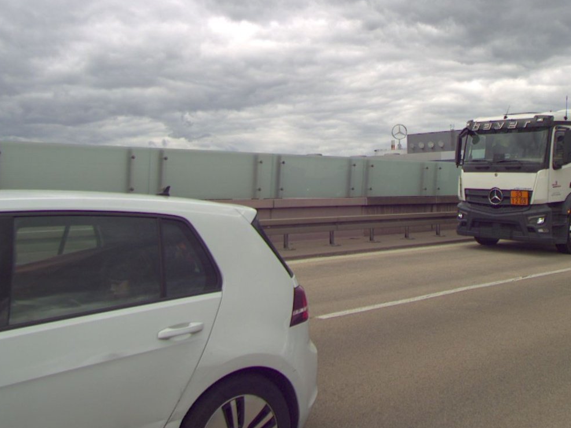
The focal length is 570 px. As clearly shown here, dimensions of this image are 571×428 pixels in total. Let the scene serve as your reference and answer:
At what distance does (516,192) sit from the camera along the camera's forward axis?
12132 mm

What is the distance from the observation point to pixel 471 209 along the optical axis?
13163 mm

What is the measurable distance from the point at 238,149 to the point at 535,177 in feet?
20.9

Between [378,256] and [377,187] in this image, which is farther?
[377,187]

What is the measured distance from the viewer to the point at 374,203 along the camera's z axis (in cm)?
1531

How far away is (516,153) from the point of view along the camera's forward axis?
12456 millimetres

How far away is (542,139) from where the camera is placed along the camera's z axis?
13.9 metres

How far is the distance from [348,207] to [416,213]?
1.73m

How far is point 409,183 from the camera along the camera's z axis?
1626 cm

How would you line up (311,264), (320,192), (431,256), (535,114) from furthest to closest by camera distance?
(320,192) → (535,114) → (431,256) → (311,264)

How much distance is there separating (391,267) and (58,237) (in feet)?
26.2

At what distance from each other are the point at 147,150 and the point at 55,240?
8.99m

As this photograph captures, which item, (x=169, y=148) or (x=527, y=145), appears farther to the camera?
(x=527, y=145)

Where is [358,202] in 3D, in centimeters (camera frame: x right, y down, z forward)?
(191, -29, 1483)

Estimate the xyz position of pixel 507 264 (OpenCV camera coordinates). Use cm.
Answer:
(409, 88, 1044)

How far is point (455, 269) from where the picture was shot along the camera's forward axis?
9.76m

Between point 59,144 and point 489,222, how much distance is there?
9.10 meters

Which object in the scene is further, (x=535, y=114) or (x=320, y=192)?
(x=320, y=192)

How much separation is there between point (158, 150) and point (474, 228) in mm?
7228

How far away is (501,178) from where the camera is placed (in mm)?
12474

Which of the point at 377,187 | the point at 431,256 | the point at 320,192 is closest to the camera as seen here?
the point at 431,256

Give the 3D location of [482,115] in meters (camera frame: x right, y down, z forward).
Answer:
(4.64, -2.21, 13.21)

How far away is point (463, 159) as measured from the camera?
13740mm
